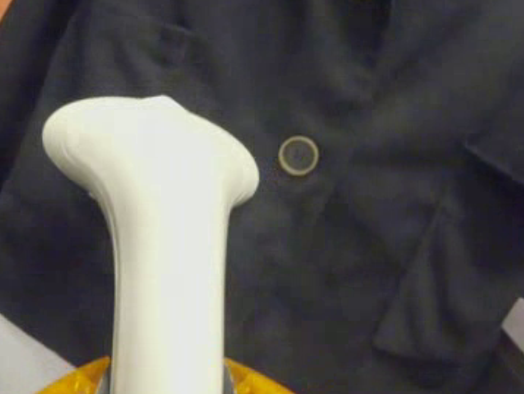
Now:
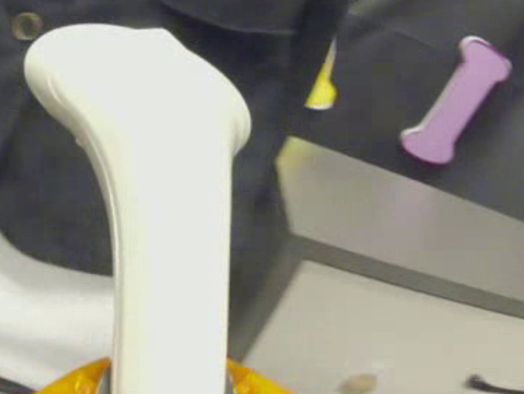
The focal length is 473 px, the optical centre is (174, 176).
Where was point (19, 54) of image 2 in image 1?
[287, 193]
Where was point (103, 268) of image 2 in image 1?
out of view
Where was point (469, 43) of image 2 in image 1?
out of view
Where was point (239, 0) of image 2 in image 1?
out of view
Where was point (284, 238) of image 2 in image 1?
out of view
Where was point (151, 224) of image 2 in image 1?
moved
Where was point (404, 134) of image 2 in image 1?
out of view
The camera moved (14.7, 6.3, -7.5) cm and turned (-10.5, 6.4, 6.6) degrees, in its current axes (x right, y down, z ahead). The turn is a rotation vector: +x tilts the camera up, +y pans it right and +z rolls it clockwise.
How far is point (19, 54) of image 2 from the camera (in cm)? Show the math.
Match in image 1: (287, 193)
Lens distortion: too large to triangulate
Depth by eye ≈ 33.0 cm
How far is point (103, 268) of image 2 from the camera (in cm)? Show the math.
Match in image 1: out of view, so can't triangulate
Depth by eye ≈ 37.4 cm
